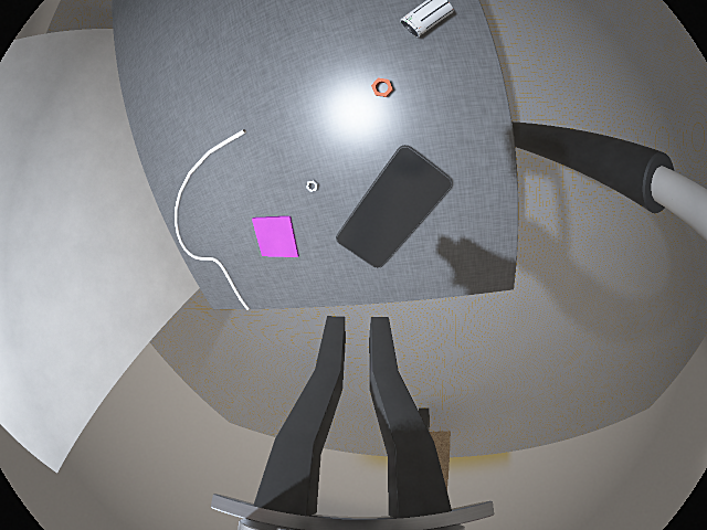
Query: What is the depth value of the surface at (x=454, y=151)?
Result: 9.4 in
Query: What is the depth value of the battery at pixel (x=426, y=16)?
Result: 5.8 in
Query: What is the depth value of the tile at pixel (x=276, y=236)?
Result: 13.6 in
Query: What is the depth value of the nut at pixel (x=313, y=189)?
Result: 11.6 in
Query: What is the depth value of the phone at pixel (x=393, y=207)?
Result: 11.1 in
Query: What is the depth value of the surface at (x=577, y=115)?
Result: 28.8 in
